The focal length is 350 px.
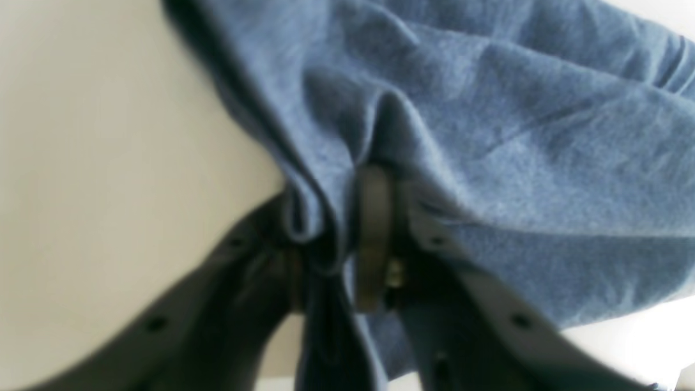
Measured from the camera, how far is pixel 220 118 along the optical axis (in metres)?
0.11

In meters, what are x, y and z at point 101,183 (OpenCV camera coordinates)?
(-0.074, -0.004, 0.103)

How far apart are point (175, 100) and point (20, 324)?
0.08 meters

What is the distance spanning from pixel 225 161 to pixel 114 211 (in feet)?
0.12

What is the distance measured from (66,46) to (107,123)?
0.89 inches

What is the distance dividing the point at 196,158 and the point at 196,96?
19 millimetres

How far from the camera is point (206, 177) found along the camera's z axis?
0.11 metres

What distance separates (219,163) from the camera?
11.5cm

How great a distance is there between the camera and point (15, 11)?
91mm

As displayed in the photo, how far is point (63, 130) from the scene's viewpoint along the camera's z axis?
9.8cm

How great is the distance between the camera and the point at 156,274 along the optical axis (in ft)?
0.36

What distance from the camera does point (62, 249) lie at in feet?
0.33

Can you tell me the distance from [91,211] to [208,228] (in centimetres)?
3.4

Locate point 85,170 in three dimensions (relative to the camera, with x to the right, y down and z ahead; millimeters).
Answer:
(-77, -7, 101)

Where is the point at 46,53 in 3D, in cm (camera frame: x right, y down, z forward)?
(-8.3, -3.9, 9.5)

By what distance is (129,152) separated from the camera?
0.345 feet

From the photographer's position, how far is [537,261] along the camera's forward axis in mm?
150

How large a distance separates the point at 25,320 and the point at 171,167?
0.200 ft
